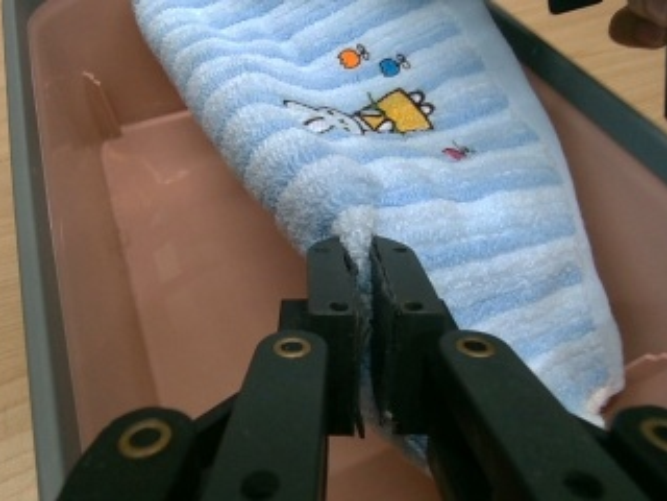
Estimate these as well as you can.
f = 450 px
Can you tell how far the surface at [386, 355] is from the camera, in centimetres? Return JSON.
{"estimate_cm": 8.3}
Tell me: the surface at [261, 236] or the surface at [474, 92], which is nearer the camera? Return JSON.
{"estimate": "surface at [474, 92]"}
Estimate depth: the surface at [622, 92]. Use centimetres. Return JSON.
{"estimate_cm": 32.0}
